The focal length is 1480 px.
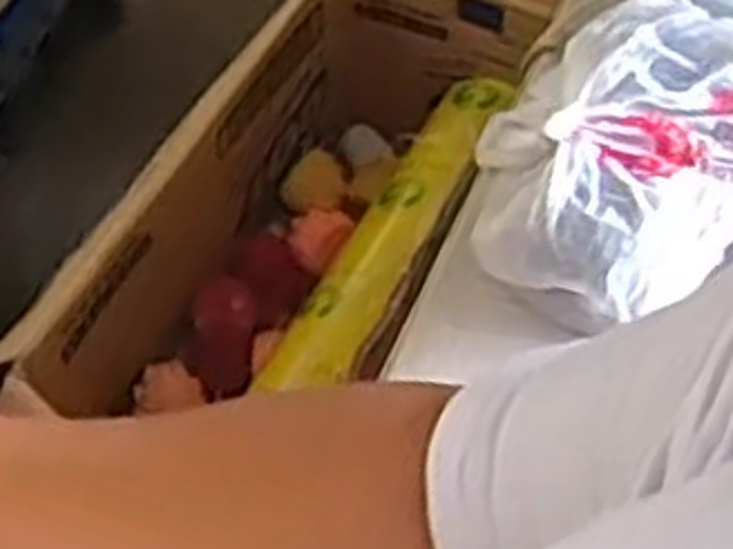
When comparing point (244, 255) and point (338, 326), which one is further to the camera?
point (244, 255)

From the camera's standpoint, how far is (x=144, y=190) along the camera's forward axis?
1.076 metres

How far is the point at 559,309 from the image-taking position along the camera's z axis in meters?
0.733

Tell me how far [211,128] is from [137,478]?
71.8cm

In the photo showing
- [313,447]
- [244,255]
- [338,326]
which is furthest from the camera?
[244,255]

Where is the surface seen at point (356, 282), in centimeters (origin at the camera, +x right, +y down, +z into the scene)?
(-0.7, 0.6, 107.5)

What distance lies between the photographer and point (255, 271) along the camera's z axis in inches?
47.21

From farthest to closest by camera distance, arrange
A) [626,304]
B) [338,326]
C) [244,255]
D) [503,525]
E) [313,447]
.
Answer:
[244,255] > [338,326] > [626,304] > [313,447] > [503,525]

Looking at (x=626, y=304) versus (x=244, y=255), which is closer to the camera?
(x=626, y=304)

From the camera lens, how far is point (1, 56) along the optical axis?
1.594m

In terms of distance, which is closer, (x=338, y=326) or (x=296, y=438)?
(x=296, y=438)

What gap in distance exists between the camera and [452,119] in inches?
45.50

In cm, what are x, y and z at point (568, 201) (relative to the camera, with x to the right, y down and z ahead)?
(9.5, -3.4, 70.5)

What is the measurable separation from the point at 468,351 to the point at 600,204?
101 mm

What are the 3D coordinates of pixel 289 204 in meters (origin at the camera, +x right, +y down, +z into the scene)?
(-0.065, -0.059, 1.253)

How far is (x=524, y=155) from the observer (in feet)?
2.455

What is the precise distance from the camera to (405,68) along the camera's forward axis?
1.223m

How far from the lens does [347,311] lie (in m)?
1.044

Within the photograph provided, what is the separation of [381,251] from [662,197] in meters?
0.393

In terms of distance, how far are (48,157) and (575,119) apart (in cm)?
102.1

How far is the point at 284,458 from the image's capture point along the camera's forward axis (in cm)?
41.8

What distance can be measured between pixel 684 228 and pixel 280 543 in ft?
1.186

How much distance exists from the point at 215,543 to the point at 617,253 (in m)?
0.334
